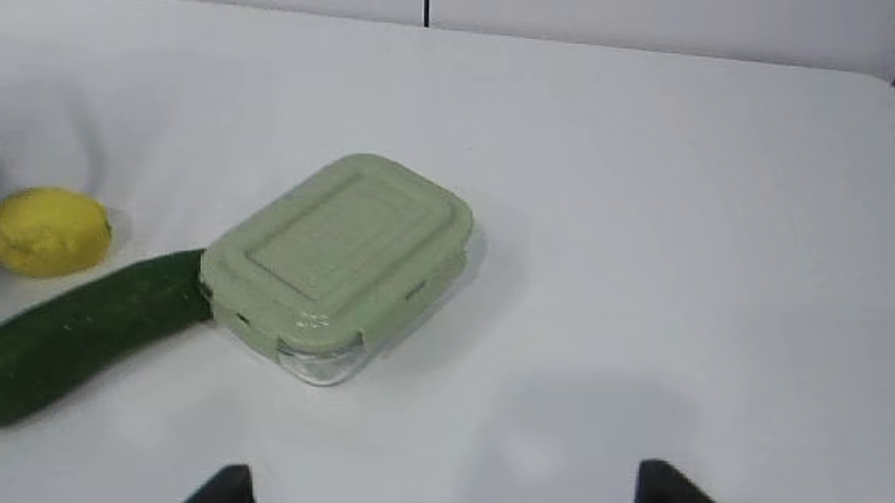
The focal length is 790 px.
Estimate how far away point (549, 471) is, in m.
0.404
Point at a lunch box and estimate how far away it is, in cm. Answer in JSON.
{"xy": [342, 261], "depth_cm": 41.2}
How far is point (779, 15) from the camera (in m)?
0.639
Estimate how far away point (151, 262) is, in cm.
43.8
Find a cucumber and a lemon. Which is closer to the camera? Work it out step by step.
Cucumber: pixel (67, 335), depth ≈ 40.3 cm
Lemon: pixel (47, 230), depth ≈ 45.0 cm
Compare the depths: 40.3 < 45.0
Closer to the camera: cucumber
